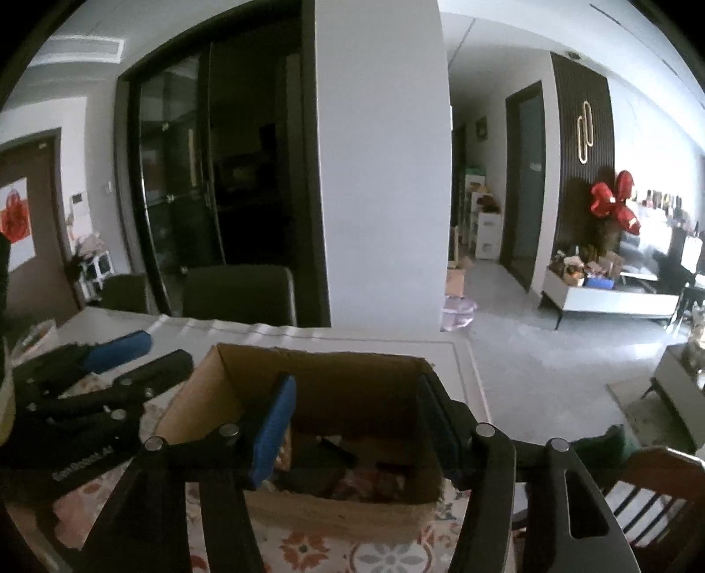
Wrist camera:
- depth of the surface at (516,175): 250 centimeters
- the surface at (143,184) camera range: 133 centimeters
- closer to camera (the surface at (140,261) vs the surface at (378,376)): the surface at (378,376)
